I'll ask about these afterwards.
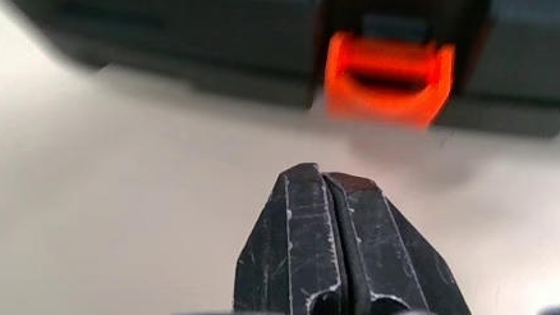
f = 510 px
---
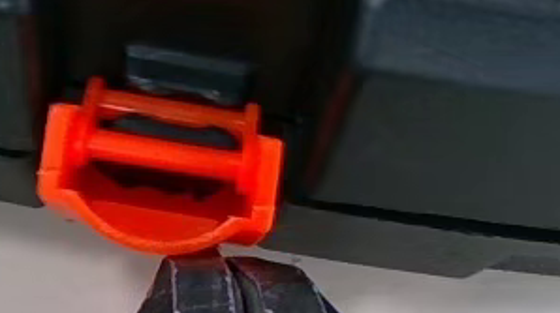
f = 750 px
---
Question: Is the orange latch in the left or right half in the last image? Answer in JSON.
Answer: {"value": "left"}

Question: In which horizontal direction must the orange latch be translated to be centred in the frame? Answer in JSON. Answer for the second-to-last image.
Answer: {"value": "left"}

